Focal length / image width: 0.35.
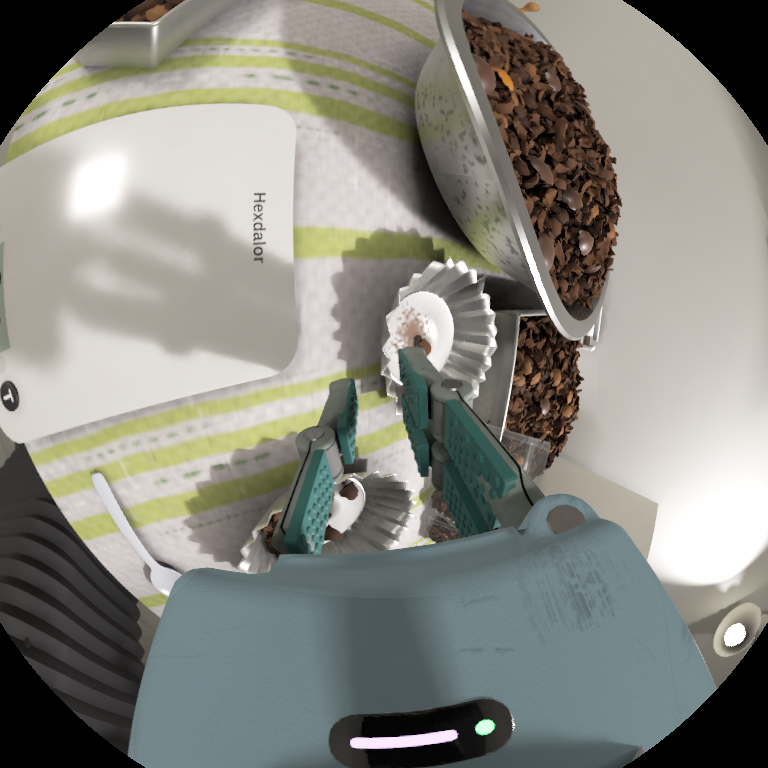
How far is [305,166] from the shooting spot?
5.16 inches

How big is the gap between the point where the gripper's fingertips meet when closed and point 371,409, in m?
0.09

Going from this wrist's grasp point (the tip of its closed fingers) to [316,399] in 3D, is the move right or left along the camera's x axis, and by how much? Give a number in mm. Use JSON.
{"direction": "left", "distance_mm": 46}

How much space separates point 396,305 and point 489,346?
12.0 centimetres

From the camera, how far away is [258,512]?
0.607 ft

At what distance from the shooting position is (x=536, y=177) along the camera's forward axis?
0.14m

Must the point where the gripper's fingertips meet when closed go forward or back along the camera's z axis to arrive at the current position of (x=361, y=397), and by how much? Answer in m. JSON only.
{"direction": "forward", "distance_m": 0.083}

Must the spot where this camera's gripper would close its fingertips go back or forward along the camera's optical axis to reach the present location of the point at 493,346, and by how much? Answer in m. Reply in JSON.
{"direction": "forward", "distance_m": 0.116}

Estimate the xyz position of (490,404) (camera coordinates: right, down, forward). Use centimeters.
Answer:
(11.8, 2.3, 28.5)

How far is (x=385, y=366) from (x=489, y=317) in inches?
4.82

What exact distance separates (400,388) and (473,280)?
0.359ft

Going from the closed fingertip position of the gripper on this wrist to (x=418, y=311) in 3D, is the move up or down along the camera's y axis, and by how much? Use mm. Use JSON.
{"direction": "up", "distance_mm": 71}

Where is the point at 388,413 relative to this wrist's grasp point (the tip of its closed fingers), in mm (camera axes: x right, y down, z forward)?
(6, 15, 105)

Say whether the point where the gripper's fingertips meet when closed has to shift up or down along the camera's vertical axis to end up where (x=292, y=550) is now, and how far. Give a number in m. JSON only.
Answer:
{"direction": "down", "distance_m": 0.030}

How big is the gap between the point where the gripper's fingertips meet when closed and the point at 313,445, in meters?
0.05

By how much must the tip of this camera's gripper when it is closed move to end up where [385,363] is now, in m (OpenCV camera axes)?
(0.003, -0.024, 0.052)

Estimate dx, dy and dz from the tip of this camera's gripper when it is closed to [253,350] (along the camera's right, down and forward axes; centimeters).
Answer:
(-7.0, -2.9, 0.7)

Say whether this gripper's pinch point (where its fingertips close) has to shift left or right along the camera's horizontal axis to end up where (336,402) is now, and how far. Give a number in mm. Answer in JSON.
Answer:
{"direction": "left", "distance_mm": 19}

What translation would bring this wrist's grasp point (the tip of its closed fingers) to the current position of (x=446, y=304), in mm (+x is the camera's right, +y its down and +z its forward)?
(59, -83, 108)

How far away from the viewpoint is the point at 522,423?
0.33 meters
